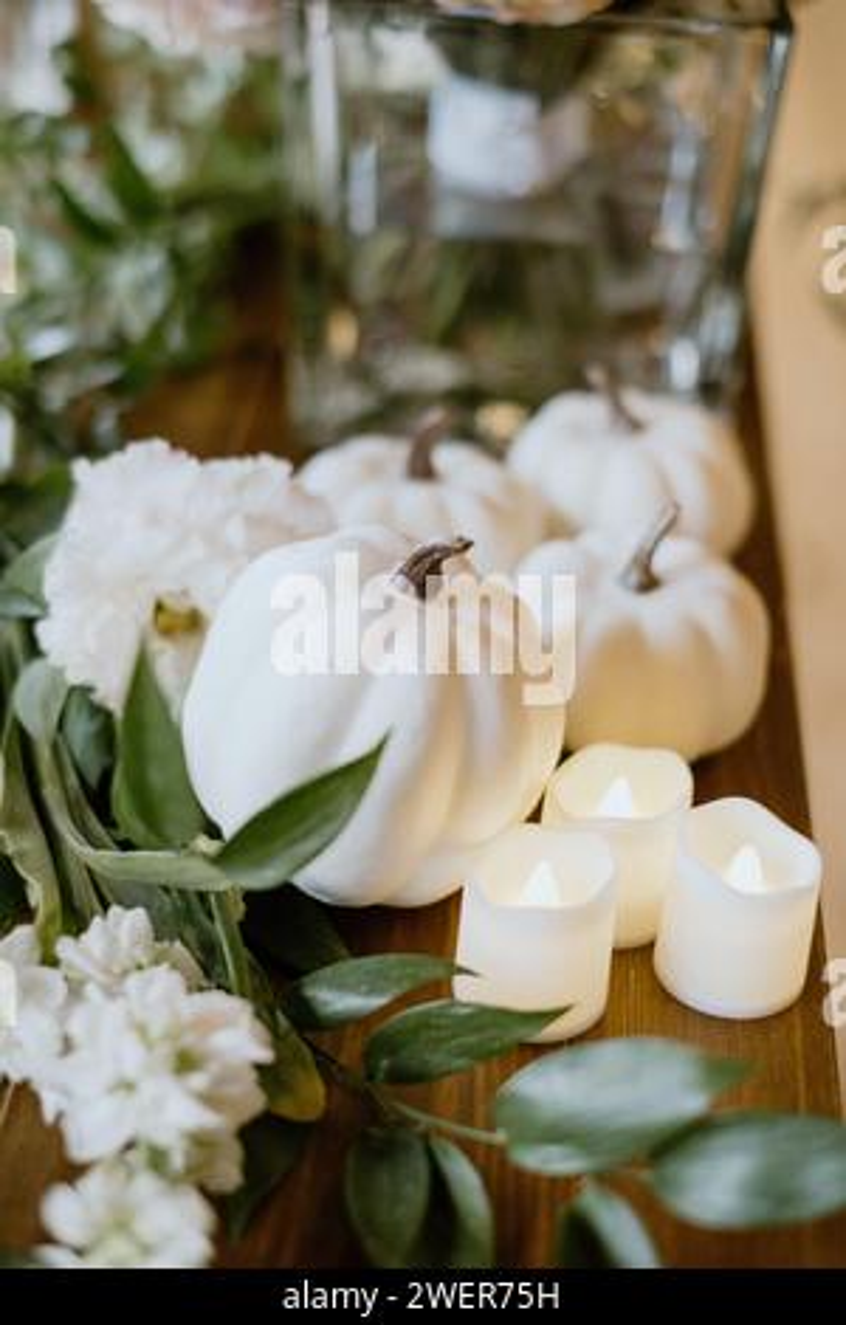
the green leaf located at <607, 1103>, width approximately 26 mm
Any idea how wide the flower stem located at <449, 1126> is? approximately 3 mm
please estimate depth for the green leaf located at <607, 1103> approximately 525 mm
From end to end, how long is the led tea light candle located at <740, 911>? approximately 50 mm
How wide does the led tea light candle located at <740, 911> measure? approximately 34 mm
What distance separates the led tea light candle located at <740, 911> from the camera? approximately 575 mm
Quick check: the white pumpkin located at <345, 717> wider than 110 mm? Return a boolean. false
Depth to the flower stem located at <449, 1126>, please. approximately 547 mm
